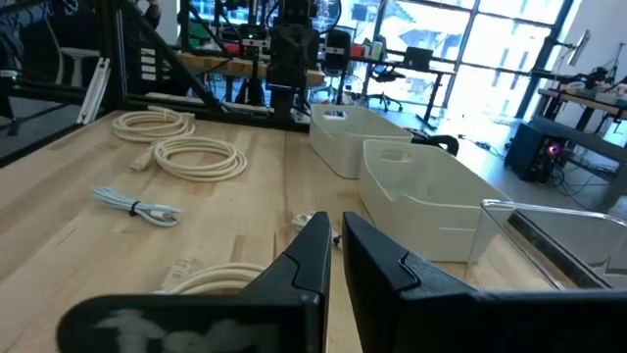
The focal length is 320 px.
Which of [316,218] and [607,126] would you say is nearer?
[316,218]

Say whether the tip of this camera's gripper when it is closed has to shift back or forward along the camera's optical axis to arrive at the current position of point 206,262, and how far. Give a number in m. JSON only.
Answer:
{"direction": "forward", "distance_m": 0.208}

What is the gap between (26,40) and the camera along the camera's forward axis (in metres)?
0.700

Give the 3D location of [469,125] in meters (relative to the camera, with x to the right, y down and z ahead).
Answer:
(2.281, -0.705, 4.580)

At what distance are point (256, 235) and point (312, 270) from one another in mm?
311

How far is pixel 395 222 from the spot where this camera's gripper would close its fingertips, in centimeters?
26.9

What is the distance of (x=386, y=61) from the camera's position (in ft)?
13.876

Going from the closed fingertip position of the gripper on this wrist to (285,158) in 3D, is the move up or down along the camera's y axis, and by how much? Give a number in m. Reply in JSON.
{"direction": "up", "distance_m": 0.047}

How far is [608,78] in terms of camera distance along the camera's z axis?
3.083m

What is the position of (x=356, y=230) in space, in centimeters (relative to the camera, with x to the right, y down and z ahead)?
(1.3, 1.6, 9.0)

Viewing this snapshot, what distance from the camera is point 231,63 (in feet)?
5.494

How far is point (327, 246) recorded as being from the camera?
0.081 metres

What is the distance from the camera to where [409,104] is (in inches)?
192.13

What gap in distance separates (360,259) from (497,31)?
5.449 meters

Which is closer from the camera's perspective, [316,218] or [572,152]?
[316,218]

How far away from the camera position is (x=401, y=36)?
4.475 metres

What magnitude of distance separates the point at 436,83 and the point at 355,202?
4.660m

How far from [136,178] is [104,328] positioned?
0.461 metres

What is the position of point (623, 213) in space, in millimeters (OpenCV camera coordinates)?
(2602, 330, 2632)

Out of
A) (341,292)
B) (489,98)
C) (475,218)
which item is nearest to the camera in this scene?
(341,292)

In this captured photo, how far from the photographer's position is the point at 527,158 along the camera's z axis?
3.136 metres

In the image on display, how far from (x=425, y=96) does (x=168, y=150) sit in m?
4.833

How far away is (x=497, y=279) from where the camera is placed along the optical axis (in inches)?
14.17

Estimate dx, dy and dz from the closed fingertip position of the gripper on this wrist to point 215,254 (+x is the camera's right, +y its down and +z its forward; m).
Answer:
(-0.111, 0.065, 0.220)

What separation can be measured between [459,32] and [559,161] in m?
2.282

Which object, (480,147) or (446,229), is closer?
(446,229)

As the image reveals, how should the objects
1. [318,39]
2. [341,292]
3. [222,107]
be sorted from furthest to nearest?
[222,107], [318,39], [341,292]
